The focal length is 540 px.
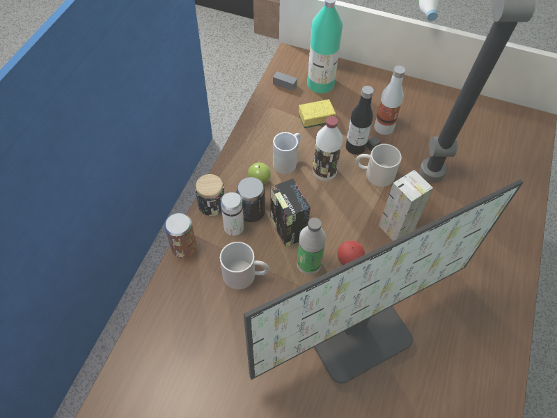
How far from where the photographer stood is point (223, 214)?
1.344m

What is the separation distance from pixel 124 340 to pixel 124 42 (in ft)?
2.663

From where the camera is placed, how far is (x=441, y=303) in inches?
52.13

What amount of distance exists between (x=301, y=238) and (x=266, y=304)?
1.385 feet

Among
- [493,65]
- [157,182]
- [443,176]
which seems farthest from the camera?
[157,182]

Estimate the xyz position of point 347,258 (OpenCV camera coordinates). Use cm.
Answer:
(17.0, 12.1, 132.6)

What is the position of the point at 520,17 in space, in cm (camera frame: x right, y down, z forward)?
(45.8, -36.2, 101.4)

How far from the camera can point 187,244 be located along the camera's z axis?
4.349 ft

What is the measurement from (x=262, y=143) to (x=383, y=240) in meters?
0.460

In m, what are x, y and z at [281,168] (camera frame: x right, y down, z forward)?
(0.009, -0.115, 1.508)

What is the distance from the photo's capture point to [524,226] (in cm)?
145.0

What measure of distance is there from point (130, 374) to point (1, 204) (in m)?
0.484

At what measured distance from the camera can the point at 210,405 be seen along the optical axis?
1.184m

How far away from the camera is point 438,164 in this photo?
1.469 metres

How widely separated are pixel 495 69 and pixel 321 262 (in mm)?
842

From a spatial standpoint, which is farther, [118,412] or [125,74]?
[125,74]

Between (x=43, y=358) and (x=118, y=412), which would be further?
(x=43, y=358)

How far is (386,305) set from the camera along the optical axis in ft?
3.882

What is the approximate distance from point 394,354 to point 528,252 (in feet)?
1.556

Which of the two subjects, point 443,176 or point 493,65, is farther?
point 443,176

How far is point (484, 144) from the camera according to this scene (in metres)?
1.603

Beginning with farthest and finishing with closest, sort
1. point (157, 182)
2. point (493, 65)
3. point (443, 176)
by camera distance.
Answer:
1. point (157, 182)
2. point (443, 176)
3. point (493, 65)

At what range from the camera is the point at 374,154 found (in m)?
1.505
